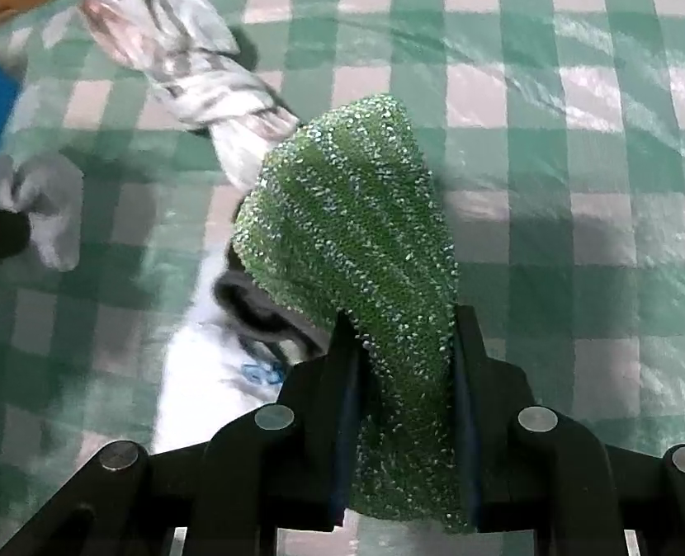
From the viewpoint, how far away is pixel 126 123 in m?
0.279

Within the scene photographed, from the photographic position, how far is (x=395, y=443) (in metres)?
0.110

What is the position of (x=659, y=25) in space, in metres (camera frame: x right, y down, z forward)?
(0.168, -0.131, 0.208)

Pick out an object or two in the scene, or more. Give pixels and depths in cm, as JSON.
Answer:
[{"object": "grey cloth", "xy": [33, 199], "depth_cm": 17.5}, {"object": "glittery green cloth", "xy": [359, 223], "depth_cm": 11.3}]

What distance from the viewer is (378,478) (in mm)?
116

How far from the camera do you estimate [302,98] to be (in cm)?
25.9

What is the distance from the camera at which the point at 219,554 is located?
5.7cm

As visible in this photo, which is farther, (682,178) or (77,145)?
(77,145)

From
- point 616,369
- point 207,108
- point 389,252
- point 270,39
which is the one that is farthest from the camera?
point 270,39

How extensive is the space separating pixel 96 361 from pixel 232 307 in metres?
0.107

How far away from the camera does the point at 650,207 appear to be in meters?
0.204

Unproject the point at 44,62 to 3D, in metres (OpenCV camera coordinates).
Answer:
(-0.222, -0.143, 0.300)

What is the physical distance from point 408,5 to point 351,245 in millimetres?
198

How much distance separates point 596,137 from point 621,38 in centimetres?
6.1

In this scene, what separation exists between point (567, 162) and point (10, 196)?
0.246 metres

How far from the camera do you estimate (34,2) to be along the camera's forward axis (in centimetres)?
73.7

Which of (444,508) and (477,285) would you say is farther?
(477,285)

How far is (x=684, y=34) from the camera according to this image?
0.203m
